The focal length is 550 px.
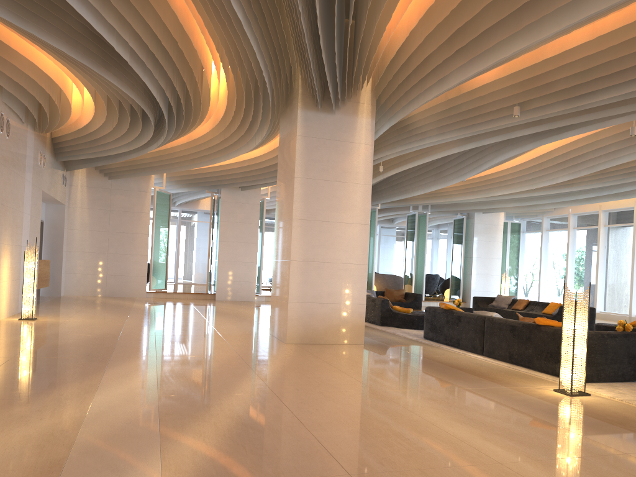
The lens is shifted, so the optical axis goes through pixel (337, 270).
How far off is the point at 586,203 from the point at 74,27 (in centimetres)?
1472

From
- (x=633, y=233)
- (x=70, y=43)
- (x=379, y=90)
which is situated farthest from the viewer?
(x=633, y=233)

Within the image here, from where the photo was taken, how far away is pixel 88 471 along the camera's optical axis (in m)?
2.94

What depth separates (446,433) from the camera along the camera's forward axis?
3973mm

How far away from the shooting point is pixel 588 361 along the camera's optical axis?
6149 millimetres

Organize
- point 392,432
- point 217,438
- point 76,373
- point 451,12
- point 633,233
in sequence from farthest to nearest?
point 633,233 → point 451,12 → point 76,373 → point 392,432 → point 217,438

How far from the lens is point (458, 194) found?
55.5ft

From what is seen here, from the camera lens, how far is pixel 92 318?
10404mm

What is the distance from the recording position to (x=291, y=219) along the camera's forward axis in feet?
27.2

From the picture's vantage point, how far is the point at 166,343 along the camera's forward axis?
7.65 m

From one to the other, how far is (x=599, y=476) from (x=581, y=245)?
1709cm

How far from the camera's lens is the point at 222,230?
1735 cm

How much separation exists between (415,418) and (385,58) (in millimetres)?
5181

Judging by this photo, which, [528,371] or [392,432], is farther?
[528,371]

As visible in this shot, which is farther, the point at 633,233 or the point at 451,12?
the point at 633,233

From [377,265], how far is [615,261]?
469 inches

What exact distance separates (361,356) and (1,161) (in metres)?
6.69

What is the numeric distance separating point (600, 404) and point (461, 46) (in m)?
4.00

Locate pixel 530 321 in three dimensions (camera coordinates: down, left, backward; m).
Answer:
(0.68, -2.57, -7.31)

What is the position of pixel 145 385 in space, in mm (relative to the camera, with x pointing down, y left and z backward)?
(1051, 1749, -5032)

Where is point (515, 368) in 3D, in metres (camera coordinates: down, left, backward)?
(1.24, -2.26, -6.96)

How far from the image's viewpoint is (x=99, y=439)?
346cm

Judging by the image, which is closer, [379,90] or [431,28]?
[431,28]
